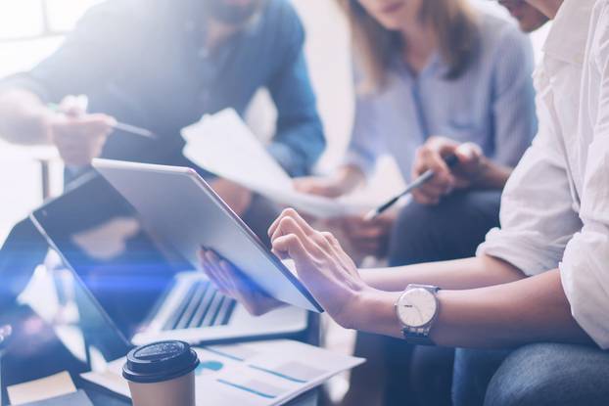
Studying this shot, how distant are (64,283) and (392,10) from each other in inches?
34.9

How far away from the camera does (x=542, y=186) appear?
0.81 m

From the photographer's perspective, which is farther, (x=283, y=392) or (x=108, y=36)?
(x=108, y=36)

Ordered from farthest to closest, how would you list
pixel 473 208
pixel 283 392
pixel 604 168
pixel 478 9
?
pixel 478 9 > pixel 473 208 > pixel 283 392 > pixel 604 168

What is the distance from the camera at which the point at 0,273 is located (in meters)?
0.80

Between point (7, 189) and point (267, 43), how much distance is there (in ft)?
2.40

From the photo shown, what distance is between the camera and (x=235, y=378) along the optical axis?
0.75m

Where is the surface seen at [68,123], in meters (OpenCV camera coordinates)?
(-0.41, -0.14, 1.12)

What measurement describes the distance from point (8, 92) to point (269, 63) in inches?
26.1

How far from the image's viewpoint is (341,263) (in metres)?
0.71

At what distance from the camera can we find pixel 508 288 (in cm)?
64

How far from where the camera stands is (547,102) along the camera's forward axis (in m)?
0.79

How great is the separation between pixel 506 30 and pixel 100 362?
1.07 metres

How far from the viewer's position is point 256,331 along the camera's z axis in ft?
2.92

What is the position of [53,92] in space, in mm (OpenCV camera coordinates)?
(-555, -244, 1414)

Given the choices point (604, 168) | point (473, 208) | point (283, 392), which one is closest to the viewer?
point (604, 168)

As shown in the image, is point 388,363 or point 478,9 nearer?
point 388,363

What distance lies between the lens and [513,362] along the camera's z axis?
0.64 metres

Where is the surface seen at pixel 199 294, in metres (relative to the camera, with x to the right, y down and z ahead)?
(-0.17, 0.15, 1.06)

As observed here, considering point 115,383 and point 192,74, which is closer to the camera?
point 115,383

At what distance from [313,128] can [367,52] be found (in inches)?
10.4

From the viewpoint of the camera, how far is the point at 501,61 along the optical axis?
1374 millimetres

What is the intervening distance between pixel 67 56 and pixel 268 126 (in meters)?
0.57
